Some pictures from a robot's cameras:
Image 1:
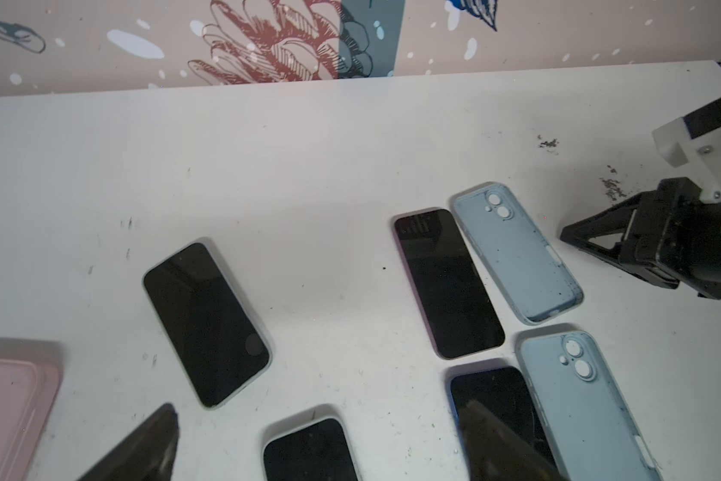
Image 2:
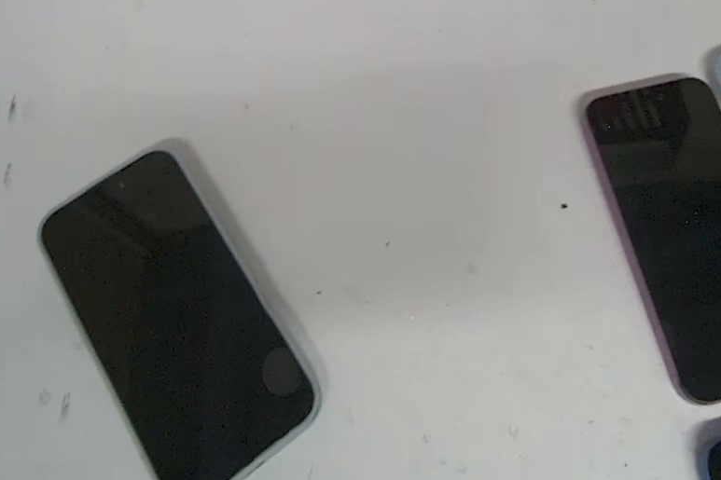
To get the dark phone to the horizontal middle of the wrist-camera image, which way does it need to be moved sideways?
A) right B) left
A)
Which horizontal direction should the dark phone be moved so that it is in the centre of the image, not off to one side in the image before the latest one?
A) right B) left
A)
